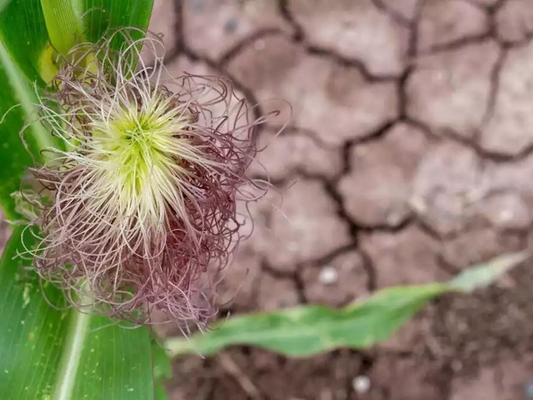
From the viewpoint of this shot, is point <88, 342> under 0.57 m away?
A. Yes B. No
A
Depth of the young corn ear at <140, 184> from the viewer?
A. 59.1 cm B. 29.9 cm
B
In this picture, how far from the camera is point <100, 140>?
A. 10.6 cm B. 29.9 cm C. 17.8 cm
B
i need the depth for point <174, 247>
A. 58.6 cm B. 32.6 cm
B
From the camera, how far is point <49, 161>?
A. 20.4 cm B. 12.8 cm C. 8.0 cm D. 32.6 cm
D
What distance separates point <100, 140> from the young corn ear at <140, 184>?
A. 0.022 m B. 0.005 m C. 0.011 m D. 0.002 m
A
